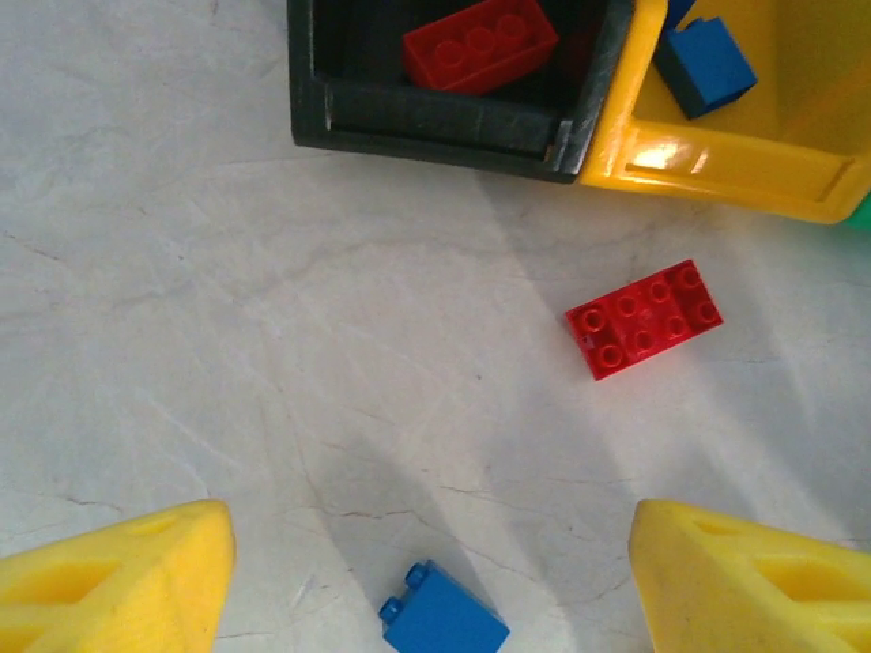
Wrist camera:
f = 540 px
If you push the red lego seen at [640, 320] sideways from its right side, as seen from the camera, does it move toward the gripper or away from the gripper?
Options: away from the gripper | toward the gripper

toward the gripper

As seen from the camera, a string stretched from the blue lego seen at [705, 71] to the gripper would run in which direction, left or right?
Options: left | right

left

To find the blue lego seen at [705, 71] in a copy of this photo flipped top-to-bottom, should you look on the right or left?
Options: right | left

right

